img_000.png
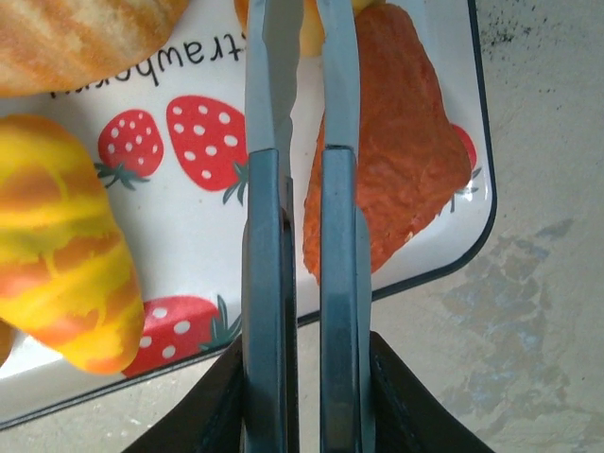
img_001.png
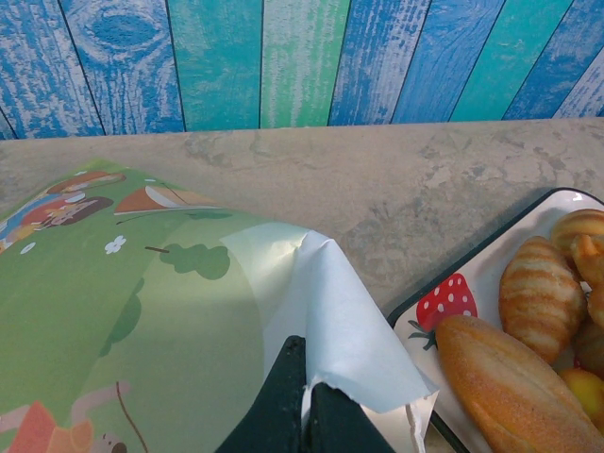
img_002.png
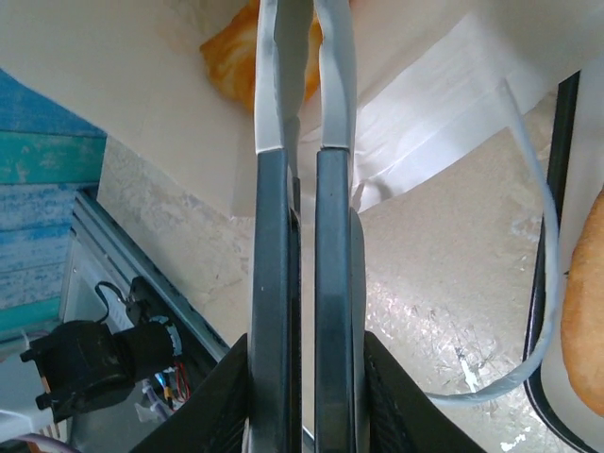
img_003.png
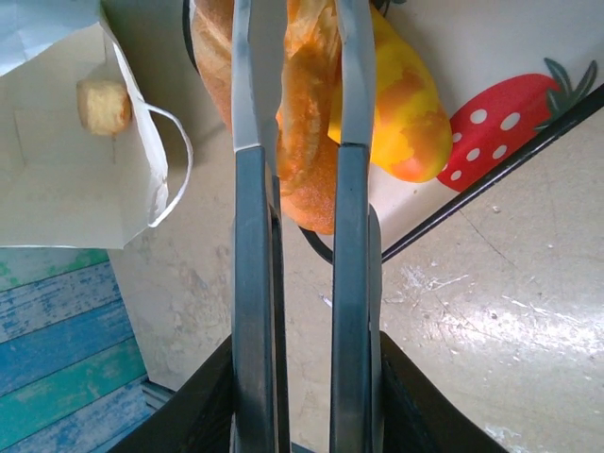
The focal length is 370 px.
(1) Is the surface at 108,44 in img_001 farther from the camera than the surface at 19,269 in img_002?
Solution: no
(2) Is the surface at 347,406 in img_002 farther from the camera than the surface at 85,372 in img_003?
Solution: no
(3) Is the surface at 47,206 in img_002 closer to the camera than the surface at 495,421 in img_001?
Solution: no
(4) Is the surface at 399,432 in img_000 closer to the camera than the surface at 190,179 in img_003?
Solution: yes
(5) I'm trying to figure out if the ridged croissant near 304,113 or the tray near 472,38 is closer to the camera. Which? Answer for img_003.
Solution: the ridged croissant
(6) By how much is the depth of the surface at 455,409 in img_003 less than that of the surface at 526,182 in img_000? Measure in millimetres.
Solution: 197 millimetres
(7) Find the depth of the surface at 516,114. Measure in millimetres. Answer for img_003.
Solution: 169 millimetres
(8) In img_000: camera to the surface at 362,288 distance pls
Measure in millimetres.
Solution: 80 millimetres
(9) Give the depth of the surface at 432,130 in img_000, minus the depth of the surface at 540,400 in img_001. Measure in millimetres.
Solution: -64 millimetres
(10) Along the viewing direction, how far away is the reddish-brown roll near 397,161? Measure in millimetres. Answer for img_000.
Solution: 176 millimetres
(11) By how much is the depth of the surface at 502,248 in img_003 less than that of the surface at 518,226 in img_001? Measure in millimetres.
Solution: 207 millimetres
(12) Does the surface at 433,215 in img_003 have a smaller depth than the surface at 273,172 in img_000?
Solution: no
